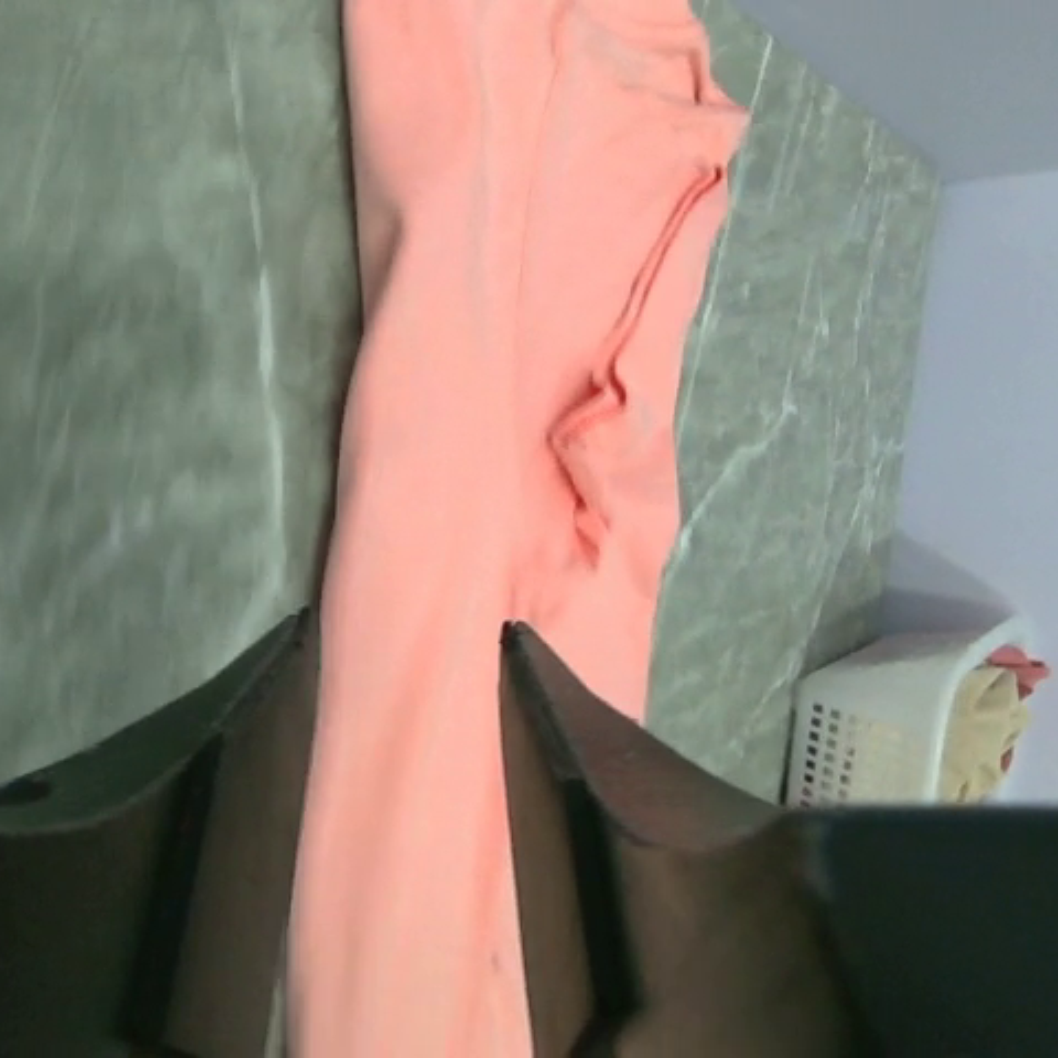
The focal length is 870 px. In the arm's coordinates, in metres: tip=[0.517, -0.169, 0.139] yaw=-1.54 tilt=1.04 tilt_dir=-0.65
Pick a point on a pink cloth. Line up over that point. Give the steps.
Pink cloth: at (545, 144)
Spot straight below the gripper: (92, 550)
Error right in the picture: about 0.172 m
Error up in the picture: about 0.138 m
Picture right, in the arm's axes = (cos(yaw), sin(yaw)) = (cos(-1.54), sin(-1.54)) = (0.031, -1.000)
Picture up, in the arm's axes = (-sin(yaw), cos(yaw)) = (1.000, 0.031)
Move = error right * picture right + error up * picture up = 0.172 * (0.031, -1.000) + 0.138 * (1.000, 0.031) = (0.143, -0.168) m
Target = tip + move = (0.517, -0.169) + (0.143, -0.168) = (0.660, -0.337) m
Length of the move = sqrt(0.143^2 + (-0.168)^2) = 0.221 m
Lined up to begin with (within 0.02 m)? 0.221 >= 0.02, so no
